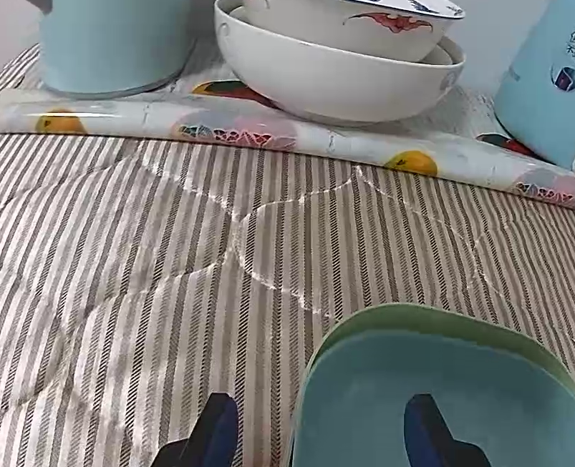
Question: Report the depth value at the fruit-patterned sheet located at (300,133). [inches] Answer in JSON.
Answer: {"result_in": 11.3}

Question: From this vantage point, how far off is the surface at (125,127), in inches? Answer in JSON.
Answer: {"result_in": 11.0}

Question: Can you tell how far the surface at (67,189) is from the camera, in inches? Answer in JSON.
Answer: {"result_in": 9.9}

Question: From the camera, how far is the striped quilt located at (78,297), in inches? Answer in JSON.
Answer: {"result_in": 8.0}

Question: How far is the surface at (11,217) from where the picture was taken, in inches? Answer in JSON.
Answer: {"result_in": 9.1}

